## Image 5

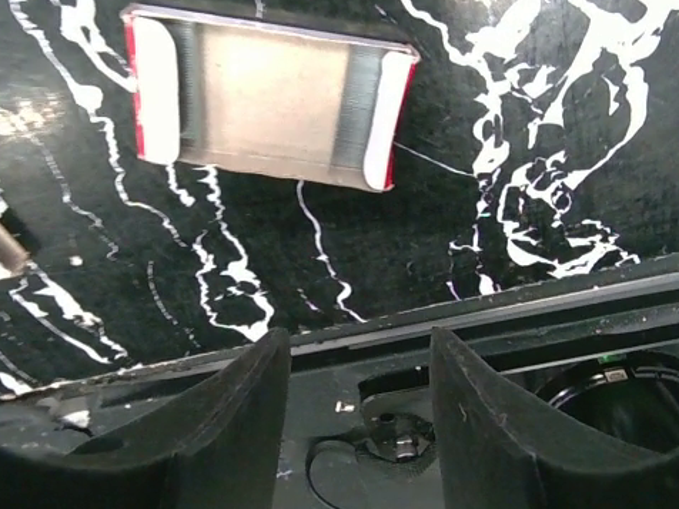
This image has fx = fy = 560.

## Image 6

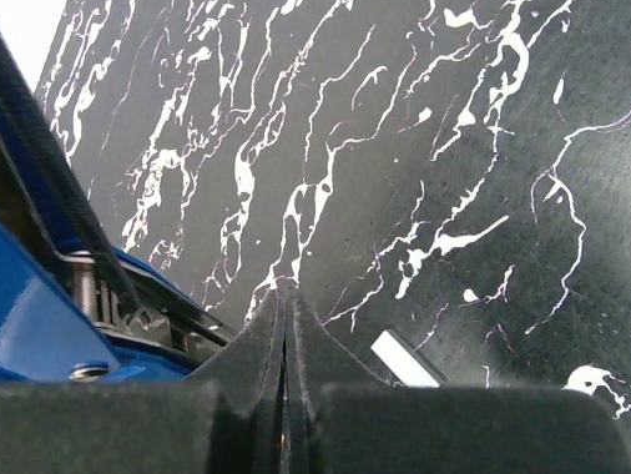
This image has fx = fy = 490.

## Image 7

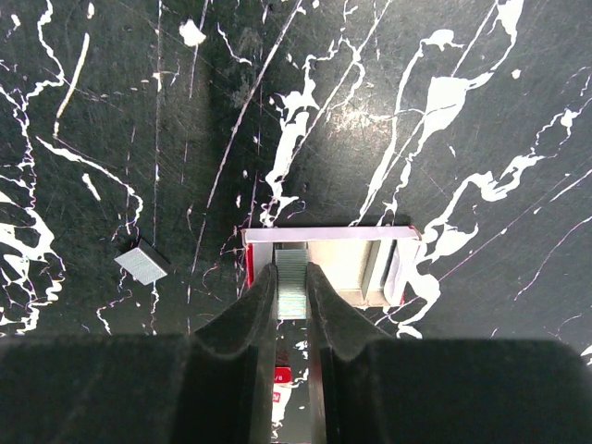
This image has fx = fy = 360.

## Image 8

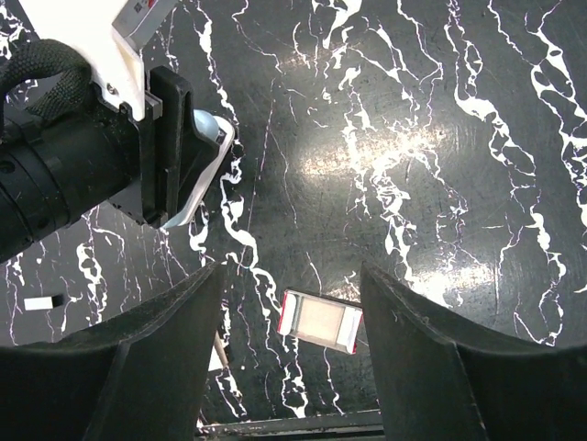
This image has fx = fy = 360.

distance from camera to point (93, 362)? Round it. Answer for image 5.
22 centimeters
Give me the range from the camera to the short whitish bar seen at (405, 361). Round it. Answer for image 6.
24 centimeters
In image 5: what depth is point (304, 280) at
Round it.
19 centimeters
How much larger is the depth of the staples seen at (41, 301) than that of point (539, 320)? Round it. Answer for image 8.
10 centimeters
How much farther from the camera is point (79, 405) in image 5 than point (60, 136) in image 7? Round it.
13 centimeters
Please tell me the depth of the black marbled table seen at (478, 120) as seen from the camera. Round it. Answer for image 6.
23 centimeters
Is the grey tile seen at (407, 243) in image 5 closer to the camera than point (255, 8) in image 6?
Yes
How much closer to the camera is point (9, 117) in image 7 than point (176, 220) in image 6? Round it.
24 centimeters
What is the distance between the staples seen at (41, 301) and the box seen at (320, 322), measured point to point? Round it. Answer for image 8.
30 centimeters
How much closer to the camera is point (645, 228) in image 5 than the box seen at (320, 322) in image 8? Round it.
14 centimeters
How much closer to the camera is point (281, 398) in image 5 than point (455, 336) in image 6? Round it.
9 centimeters
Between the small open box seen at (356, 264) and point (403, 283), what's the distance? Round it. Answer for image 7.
2 centimeters
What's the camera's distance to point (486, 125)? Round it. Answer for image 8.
28 centimeters
